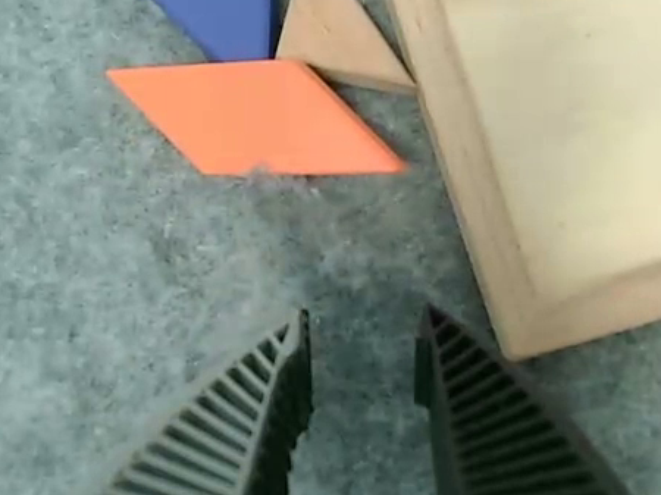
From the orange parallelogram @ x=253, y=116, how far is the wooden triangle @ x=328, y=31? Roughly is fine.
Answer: Roughly 1 inch
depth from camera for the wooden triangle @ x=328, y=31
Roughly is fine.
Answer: Roughly 6 inches
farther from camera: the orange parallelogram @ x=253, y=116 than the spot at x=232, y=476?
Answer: Yes
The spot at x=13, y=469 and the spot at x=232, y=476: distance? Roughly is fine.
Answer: Roughly 3 inches
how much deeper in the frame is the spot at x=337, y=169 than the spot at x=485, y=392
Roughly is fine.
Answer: Roughly 2 inches
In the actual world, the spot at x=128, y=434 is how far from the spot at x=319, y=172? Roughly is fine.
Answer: Roughly 3 inches
